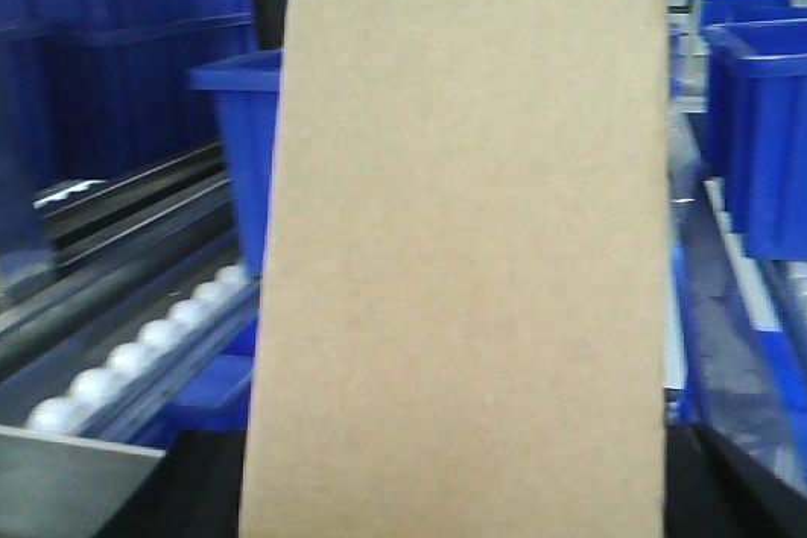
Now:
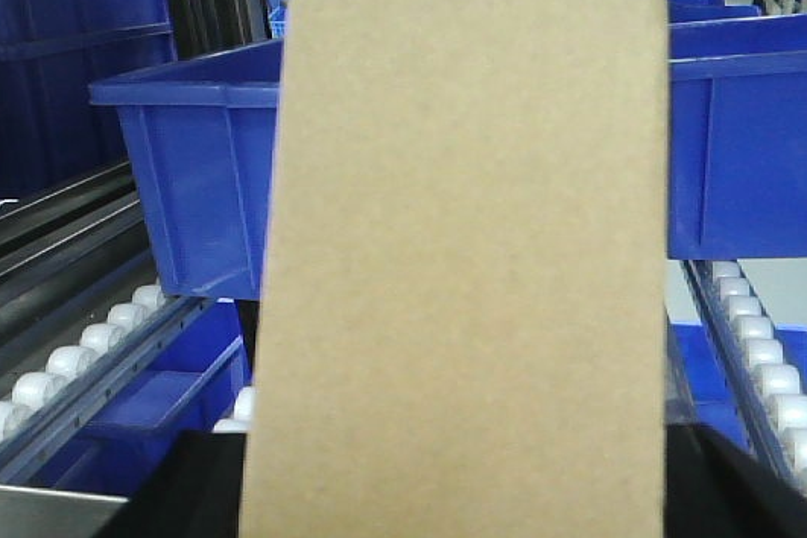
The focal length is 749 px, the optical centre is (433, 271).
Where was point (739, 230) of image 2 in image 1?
out of view
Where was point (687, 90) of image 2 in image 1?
[773, 88]
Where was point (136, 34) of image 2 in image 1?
[216, 23]
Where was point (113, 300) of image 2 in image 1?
[197, 278]
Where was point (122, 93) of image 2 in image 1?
[220, 78]
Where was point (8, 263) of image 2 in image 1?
[100, 239]
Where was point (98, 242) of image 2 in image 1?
[183, 222]
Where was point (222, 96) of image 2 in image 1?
hidden
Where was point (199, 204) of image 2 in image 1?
hidden
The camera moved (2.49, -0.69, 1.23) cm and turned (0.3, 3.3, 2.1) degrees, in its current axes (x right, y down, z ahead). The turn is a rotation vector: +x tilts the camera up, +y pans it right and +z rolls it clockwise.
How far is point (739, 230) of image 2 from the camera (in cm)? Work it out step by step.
Match in image 1: out of view, so can't triangulate
Depth by eye ≈ 61.8 cm
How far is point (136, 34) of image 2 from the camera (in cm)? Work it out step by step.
Match in image 1: (216, 23)
Lens distortion: small
With the camera's turn undone = (216, 23) rotated by (-0.3, -3.3, -2.1) degrees = (160, 32)
Parallax in x = 160 - 136 = 24 px
Pixels from centre = 160 - 433 = -273 px
Depth = (focal length * move right - pixels from centre * move ahead) / parallax = (749 * 2.49 - (-273) * 1.23) / 24 = (1865.01 - (-335.79)) / 24 = 2200.8 / 24 = 91.7 cm
